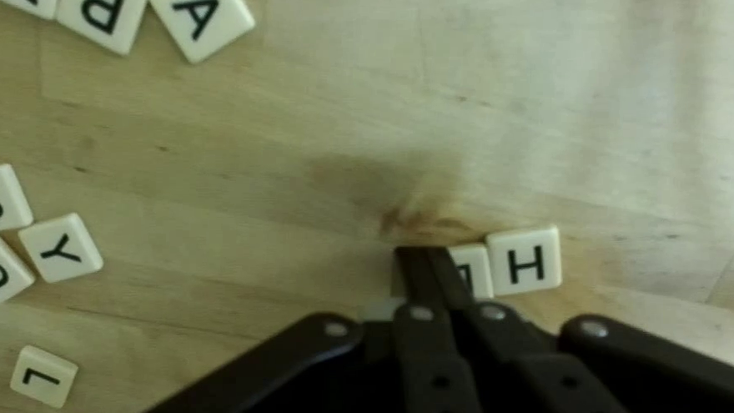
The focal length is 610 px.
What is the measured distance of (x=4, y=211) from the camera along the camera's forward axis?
0.541 ft

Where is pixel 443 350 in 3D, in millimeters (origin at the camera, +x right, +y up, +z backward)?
(13, -25, -110)

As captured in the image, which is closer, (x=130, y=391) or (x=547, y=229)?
(x=547, y=229)

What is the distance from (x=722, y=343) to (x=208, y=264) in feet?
0.499

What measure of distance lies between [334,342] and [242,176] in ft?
0.219

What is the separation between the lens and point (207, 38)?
0.475ft

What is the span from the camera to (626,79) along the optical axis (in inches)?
6.10

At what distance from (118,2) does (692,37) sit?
0.438 ft

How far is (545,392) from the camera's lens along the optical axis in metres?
0.096

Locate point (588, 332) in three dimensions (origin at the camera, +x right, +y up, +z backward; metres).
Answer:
(0.042, -0.024, -0.122)

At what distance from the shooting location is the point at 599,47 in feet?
0.497

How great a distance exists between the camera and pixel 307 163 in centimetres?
16.4

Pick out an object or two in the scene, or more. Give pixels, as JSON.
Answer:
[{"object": "pale tile", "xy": [474, 269]}]

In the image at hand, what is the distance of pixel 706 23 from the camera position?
0.149m

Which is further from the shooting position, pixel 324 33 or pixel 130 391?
pixel 130 391

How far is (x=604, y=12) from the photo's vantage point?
5.83 inches

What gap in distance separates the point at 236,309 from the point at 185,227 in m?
0.031

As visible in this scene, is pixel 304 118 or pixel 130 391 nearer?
pixel 304 118
